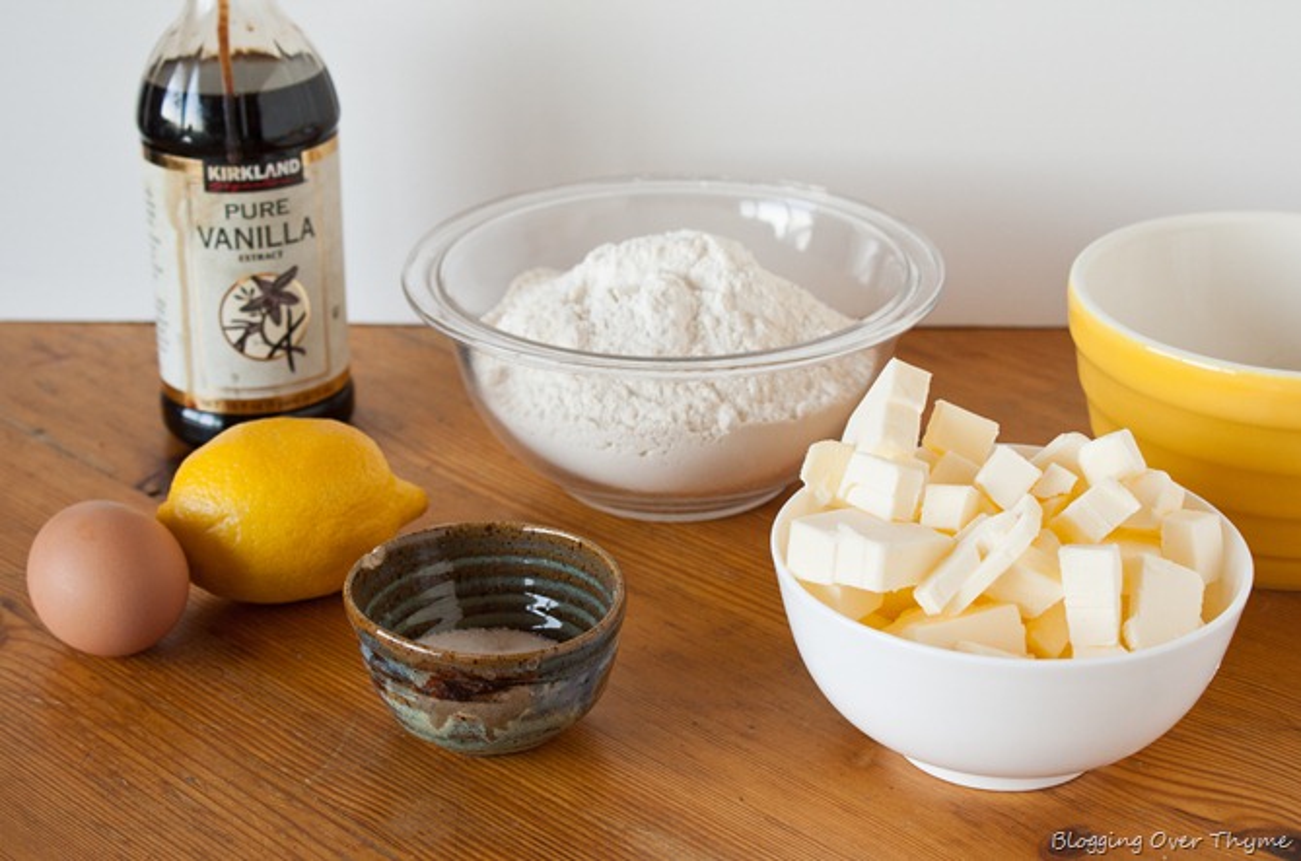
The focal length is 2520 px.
<question>How far does the brown egg at [107, 578] sit from the lemon at [284, 508]?
(A) 0.7 cm
(B) 1.6 cm
(C) 6.8 cm
(D) 3.3 cm</question>
<answer>(C)</answer>
<question>How far is it from the butter cube at [971, 628] over to pixel [549, 210]?
(A) 9.3 cm
(B) 66.9 cm
(C) 17.9 cm
(D) 34.6 cm</question>
<answer>(D)</answer>
<question>What distance separates the rim of glass bowl at [687, 364] from the camera?
(A) 228.2 cm
(B) 142.9 cm
(C) 89.5 cm</question>
<answer>(C)</answer>
<question>In this picture, how far from the camera is the brown egg?
(A) 413.4 cm
(B) 83.7 cm
(C) 142.6 cm
(D) 242.8 cm</question>
<answer>(B)</answer>
<question>Work out how far the butter cube at [971, 628] is from the camera's viewpoint.
(A) 114.9 cm
(B) 77.0 cm</question>
<answer>(B)</answer>
<question>Tell me the distance between the camera and pixel [174, 86].
(A) 143.4 cm
(B) 94.1 cm
(C) 218.5 cm</question>
<answer>(B)</answer>
